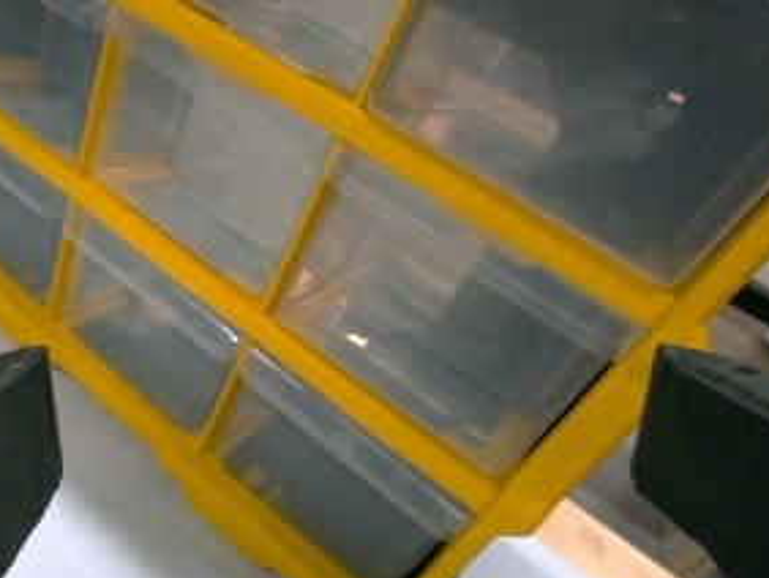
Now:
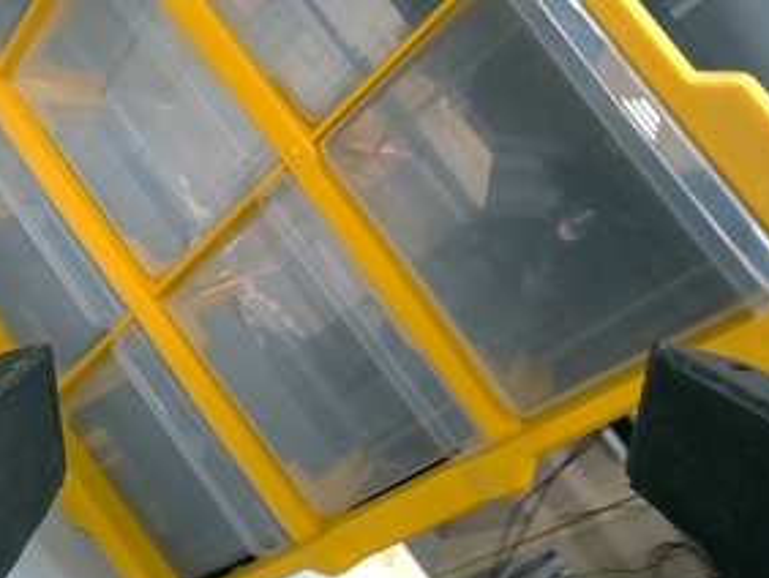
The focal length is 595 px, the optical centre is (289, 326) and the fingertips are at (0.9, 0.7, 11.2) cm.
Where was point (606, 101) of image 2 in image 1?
out of view
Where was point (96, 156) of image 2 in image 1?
[182, 219]
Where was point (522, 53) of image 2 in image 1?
out of view
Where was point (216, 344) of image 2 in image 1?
[336, 342]
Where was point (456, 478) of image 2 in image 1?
[622, 378]
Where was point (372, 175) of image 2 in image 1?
[438, 131]
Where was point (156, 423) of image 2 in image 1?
[303, 435]
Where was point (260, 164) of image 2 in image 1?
[320, 150]
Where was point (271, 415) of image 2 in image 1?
[414, 392]
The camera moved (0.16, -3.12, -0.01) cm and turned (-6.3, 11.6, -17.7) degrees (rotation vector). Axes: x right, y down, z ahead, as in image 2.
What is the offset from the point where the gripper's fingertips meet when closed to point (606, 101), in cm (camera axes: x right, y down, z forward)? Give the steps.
In image 1: out of view, so can't triangulate
Depth ≈ 15.5 cm
Right of the camera = (x - centre x) · depth / focal length = (606 - 289) · 15.5 / 595 = 8.3 cm
Down from the camera = (y - centre y) · depth / focal length = (101 - 326) · 15.5 / 595 = -5.9 cm
From the fingertips = (right, down, depth) - fingertips = (8.3, -5.9, 15.5) - (0.9, 0.7, 11.2) = (7.4, -6.6, 4.3) cm
If I closed now, would that point be between the fingertips? no
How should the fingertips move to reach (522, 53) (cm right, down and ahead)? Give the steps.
In image 1: out of view, so can't triangulate
Depth ≈ 16.8 cm
Right of the camera = (x - centre x) · depth / focal length = (522 - 289) · 16.8 / 595 = 6.6 cm
Down from the camera = (y - centre y) · depth / focal length = (53 - 326) · 16.8 / 595 = -7.7 cm
From the fingertips = (right, down, depth) - fingertips = (6.6, -7.7, 16.8) - (0.9, 0.7, 11.2) = (5.7, -8.4, 5.6) cm
If I closed now, would that point be between the fingertips? no
